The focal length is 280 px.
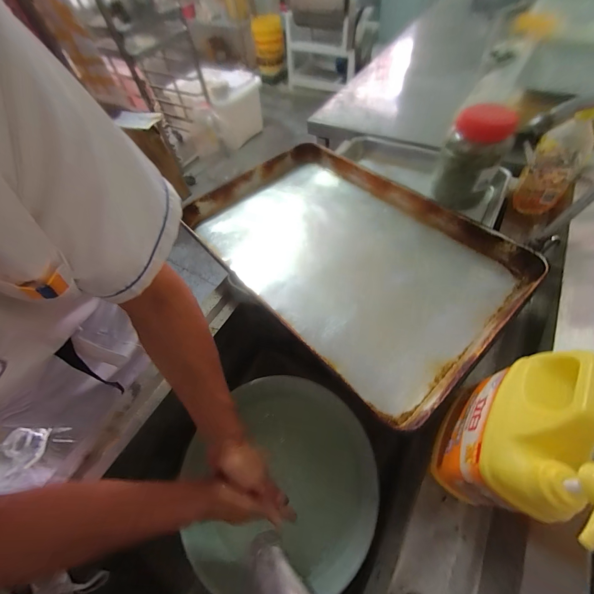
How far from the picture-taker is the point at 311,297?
1.648ft

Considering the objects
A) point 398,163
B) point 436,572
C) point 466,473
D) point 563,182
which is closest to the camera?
point 466,473

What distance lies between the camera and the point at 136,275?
0.288 m

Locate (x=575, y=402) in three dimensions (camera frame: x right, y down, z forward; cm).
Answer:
(24.1, 9.1, 23.9)

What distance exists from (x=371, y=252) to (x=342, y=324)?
0.585 feet

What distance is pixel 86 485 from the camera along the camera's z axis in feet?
1.209

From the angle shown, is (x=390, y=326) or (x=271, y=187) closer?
(x=390, y=326)

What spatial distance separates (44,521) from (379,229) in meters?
0.684

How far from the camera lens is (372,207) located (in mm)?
635

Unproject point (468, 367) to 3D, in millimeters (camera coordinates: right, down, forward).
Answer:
(236, 97, 379)

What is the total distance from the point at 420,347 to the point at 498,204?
1.464ft

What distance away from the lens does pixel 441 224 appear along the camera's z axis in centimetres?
57.5

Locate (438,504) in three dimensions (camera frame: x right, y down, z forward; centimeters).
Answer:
(19.5, 28.7, 38.2)

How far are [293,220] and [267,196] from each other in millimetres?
108

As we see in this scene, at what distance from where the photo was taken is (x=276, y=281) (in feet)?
1.735

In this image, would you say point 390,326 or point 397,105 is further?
point 397,105

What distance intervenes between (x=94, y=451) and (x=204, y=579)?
27.6 centimetres

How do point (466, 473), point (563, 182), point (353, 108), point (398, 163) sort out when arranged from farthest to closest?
1. point (353, 108)
2. point (398, 163)
3. point (563, 182)
4. point (466, 473)

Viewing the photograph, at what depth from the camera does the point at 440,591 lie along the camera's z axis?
1.075 feet

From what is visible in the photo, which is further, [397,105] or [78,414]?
[397,105]

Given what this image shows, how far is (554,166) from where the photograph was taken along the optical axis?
0.608 m

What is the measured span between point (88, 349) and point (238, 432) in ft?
0.947

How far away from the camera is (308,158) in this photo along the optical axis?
2.423 feet
